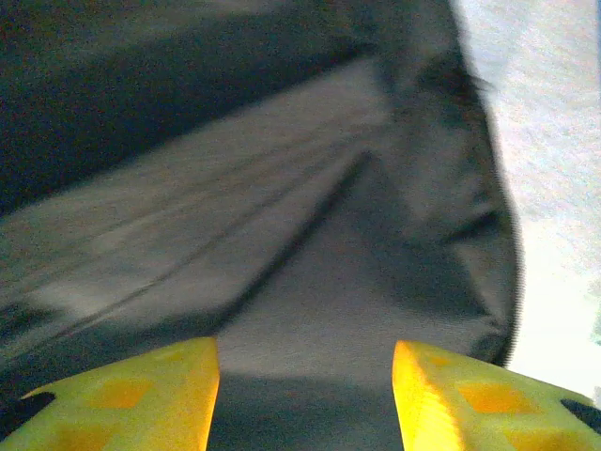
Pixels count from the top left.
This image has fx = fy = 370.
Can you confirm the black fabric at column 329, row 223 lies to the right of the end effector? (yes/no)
yes
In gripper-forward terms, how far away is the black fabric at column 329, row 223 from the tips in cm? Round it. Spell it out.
ten centimetres
